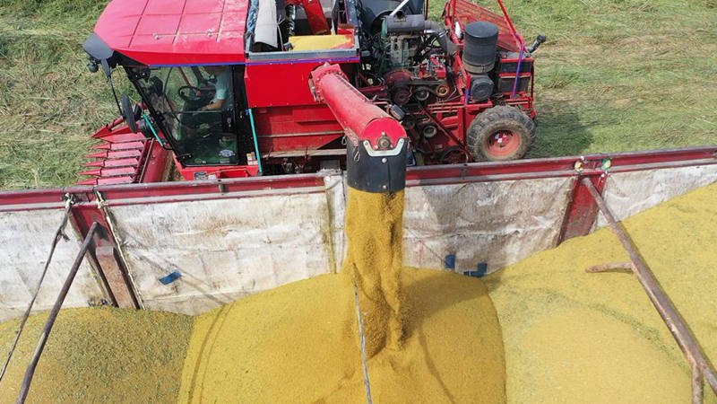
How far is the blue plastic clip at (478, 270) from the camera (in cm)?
534.4
